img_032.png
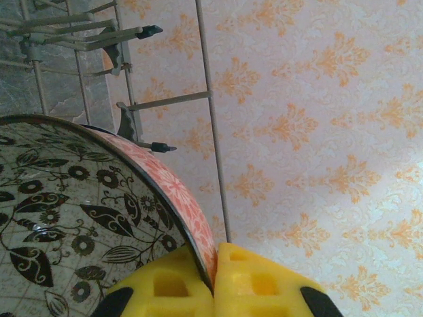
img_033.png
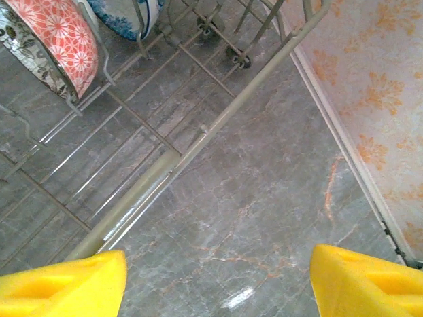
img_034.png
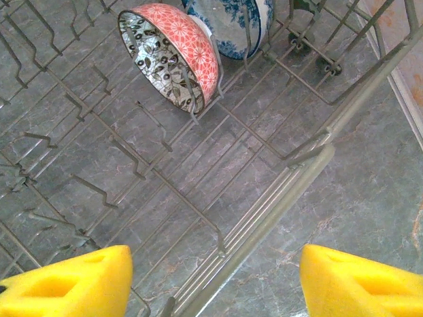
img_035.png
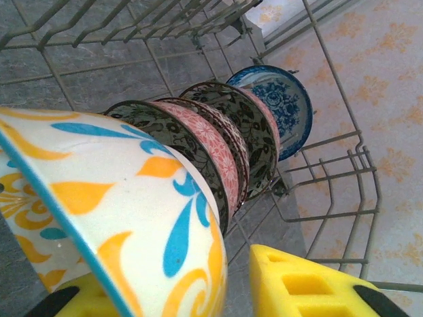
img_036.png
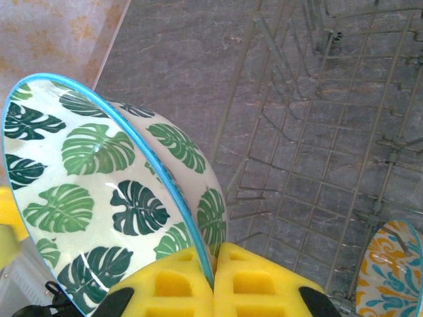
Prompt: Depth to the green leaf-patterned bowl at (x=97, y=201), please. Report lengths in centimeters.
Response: 15.2 cm.

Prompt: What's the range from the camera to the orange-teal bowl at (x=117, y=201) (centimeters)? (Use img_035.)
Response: 5.5 cm.

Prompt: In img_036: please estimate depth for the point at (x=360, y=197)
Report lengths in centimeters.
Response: 32.9 cm.

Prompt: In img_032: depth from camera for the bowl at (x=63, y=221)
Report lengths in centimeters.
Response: 13.1 cm.

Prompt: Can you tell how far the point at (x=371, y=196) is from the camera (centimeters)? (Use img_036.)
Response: 32.3 cm.

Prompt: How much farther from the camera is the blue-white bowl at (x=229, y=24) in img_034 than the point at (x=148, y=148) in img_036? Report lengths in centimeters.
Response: 25.5 cm.

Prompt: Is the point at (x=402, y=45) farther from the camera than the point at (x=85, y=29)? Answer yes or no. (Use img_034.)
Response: No.

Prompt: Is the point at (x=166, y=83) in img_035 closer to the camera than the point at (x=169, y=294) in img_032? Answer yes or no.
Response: No.

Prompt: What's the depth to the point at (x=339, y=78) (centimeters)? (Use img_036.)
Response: 36.0 cm.

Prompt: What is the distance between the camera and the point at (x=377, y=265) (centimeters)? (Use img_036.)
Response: 28.9 cm.

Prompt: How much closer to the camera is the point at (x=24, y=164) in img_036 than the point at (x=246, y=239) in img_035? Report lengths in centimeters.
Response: 21.6 cm.

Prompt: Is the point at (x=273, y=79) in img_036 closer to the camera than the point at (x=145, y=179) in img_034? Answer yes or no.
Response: No.

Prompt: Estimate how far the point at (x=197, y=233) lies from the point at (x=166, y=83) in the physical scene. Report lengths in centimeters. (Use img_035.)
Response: 30.2 cm.

